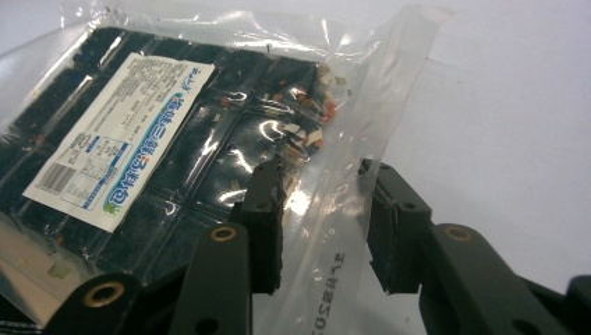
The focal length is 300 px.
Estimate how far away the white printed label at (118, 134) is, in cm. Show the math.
Physical span ≈ 9.4 cm
Opposite edges: (67, 214), (169, 57)
Apparent span = √((169 − 67)² + (214 − 57)²) = 187 px
Distance = focal length × physical span ÷ apparent span = 300 × 9.4 ÷ 187 = 15.1 cm
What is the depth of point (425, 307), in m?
0.071
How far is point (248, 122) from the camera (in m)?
0.139
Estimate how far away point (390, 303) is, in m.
0.114
